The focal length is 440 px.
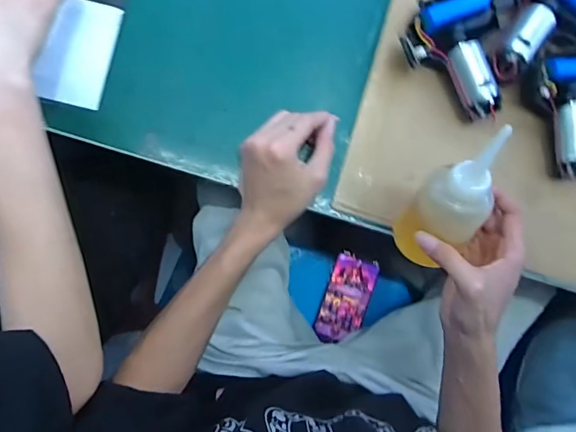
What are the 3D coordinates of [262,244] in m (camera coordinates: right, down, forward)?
(-0.024, 0.027, 0.430)

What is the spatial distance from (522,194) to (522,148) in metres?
0.05

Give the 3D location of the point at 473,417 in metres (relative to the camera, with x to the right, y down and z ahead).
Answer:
(0.172, 0.187, 0.411)

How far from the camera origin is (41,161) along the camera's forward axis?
1.128 ft

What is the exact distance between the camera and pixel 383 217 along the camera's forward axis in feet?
1.49

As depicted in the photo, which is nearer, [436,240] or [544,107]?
[436,240]

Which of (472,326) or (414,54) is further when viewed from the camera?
(414,54)

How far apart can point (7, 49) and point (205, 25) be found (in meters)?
0.22

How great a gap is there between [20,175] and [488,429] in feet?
1.48

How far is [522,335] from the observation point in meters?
0.63

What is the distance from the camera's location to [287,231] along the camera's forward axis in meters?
0.83

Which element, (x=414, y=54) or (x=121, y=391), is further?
(x=414, y=54)

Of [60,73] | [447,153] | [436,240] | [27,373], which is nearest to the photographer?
[27,373]

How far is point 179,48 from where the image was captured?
50.0 cm

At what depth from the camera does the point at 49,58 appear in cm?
44.7

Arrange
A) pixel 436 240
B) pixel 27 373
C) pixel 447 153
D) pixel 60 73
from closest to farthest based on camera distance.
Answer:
pixel 27 373 → pixel 436 240 → pixel 60 73 → pixel 447 153

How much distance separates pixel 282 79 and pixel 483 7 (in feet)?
0.74

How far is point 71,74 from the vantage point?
0.45 meters

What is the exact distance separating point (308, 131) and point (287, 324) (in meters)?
0.31

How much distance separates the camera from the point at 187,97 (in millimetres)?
519

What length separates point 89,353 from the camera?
360mm

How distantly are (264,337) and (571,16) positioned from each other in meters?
0.51

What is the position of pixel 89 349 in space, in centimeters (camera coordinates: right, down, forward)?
(-16.2, 10.9, 36.1)
